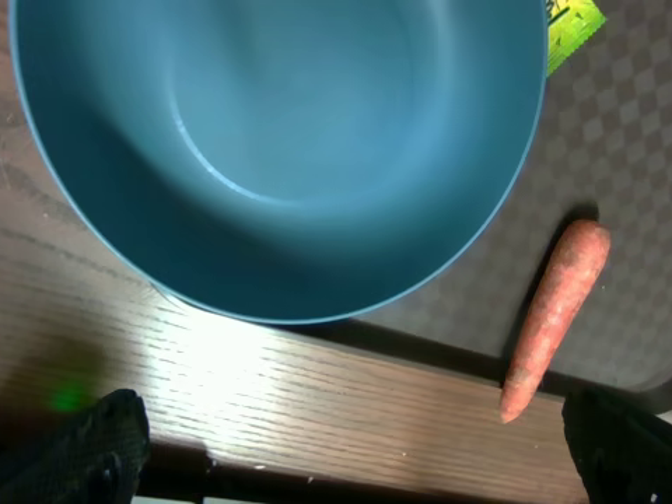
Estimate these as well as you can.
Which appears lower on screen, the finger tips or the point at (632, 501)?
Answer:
the point at (632, 501)
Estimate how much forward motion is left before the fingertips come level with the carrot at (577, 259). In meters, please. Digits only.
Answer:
0.162
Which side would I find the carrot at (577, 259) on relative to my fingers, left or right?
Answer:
right
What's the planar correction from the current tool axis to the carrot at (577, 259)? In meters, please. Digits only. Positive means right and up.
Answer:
0.130, -0.046
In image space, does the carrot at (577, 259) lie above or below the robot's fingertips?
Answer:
above
